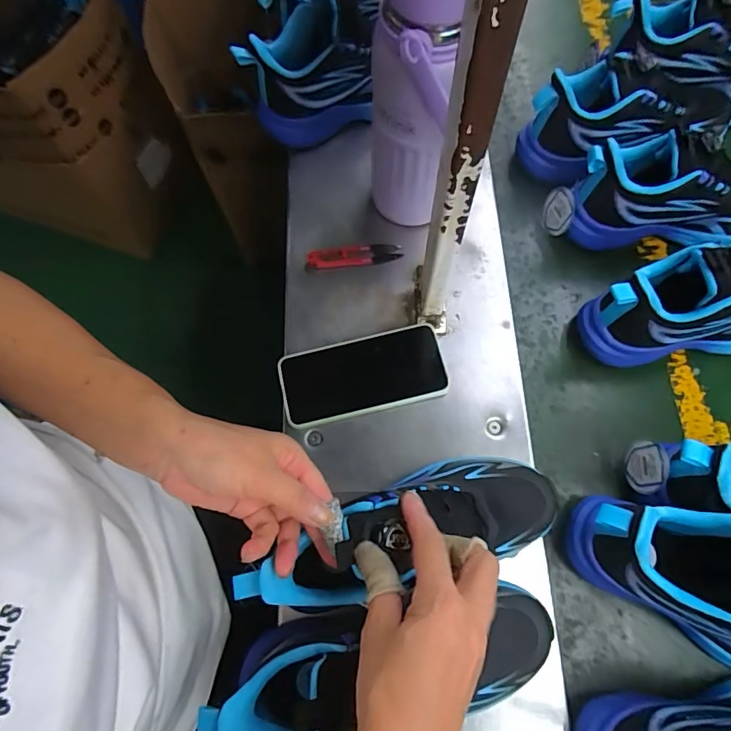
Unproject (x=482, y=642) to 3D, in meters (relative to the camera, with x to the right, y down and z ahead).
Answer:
(0.064, 0.150, 0.244)

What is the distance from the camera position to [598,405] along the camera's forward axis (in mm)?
477

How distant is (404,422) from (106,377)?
266 mm

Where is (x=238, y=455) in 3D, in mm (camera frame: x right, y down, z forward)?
(-78, 56, 282)

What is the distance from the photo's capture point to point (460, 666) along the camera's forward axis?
0.23 metres

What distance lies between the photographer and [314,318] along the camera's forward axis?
1.627 feet

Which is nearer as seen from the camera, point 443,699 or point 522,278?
point 443,699

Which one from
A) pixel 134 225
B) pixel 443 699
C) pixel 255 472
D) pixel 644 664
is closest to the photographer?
pixel 443 699

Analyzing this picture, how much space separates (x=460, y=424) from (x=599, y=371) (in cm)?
16.8

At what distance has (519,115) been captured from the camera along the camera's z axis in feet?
2.02

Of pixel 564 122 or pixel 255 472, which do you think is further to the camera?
pixel 564 122

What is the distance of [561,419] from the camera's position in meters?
0.47

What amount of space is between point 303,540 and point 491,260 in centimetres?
35.0

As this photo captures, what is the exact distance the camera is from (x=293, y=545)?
308 mm

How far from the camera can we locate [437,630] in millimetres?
230

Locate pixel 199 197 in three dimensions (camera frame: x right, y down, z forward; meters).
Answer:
(-0.464, -0.468, 1.333)

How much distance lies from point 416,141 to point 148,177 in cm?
112.4

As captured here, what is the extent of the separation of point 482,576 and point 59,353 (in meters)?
0.30

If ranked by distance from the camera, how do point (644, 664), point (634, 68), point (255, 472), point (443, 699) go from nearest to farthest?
1. point (443, 699)
2. point (255, 472)
3. point (644, 664)
4. point (634, 68)

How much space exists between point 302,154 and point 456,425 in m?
0.37

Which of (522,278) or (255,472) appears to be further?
(522,278)

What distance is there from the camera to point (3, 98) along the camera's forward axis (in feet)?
3.04

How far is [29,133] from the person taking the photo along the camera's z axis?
3.330 feet
